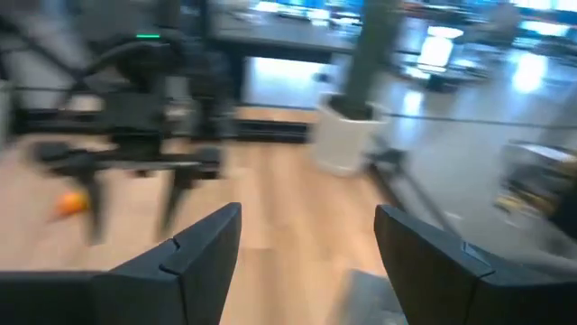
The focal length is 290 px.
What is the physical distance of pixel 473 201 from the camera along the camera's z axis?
2029 mm

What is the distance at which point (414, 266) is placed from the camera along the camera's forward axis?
7.9 centimetres

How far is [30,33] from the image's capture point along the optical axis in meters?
0.510

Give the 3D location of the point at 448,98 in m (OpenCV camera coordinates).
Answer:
(2.105, -0.849, 3.763)

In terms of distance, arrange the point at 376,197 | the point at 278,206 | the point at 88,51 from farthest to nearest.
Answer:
1. the point at 376,197
2. the point at 278,206
3. the point at 88,51

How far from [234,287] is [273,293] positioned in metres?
0.053

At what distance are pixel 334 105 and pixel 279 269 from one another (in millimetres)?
344

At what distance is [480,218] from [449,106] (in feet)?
6.860

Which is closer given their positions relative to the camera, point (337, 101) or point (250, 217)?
point (250, 217)

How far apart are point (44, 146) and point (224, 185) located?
1.004 ft

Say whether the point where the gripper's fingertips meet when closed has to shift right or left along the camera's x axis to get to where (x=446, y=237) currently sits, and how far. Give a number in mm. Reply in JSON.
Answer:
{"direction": "right", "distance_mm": 31}

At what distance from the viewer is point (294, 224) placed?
0.499 m

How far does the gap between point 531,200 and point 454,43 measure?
260.6 cm

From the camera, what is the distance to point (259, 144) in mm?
686

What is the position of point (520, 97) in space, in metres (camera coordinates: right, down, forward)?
(3.343, -0.946, 4.121)

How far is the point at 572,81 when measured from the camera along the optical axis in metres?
3.632

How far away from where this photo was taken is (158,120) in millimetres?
269

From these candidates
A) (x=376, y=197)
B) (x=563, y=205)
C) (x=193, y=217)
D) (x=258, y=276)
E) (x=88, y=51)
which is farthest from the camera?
(x=563, y=205)

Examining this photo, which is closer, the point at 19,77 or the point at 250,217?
the point at 250,217

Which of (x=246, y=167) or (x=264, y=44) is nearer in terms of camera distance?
(x=246, y=167)

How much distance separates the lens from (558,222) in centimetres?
189.9

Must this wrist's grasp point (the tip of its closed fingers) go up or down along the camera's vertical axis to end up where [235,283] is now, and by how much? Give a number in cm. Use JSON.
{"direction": "down", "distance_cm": 14.3}

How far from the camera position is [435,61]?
399.0cm

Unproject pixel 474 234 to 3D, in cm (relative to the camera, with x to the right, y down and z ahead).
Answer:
(115.0, 42.6, 176.8)

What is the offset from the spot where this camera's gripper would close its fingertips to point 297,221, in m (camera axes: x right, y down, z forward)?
(0.008, 0.080, 0.396)

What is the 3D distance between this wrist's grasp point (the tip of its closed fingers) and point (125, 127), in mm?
226

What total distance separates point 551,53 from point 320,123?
4670mm
